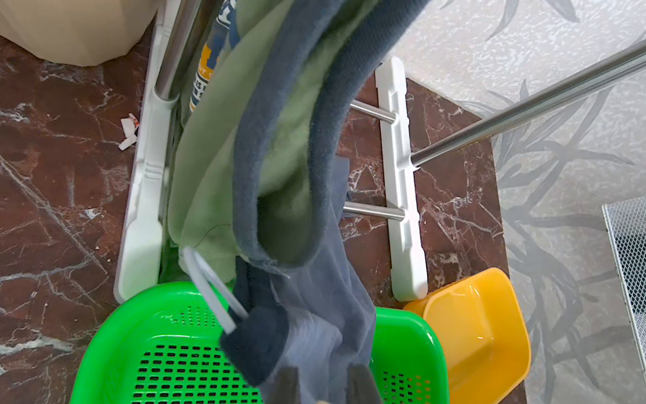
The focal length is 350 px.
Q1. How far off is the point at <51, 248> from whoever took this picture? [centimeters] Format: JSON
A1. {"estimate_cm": 32.4}

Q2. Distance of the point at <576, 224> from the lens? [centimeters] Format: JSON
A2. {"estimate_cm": 70.3}

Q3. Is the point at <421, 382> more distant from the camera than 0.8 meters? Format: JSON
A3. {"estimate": false}

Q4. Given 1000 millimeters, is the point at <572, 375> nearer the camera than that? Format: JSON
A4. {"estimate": true}

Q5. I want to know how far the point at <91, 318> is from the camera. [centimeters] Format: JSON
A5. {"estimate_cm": 32.9}

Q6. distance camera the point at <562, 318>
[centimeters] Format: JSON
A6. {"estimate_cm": 69.7}

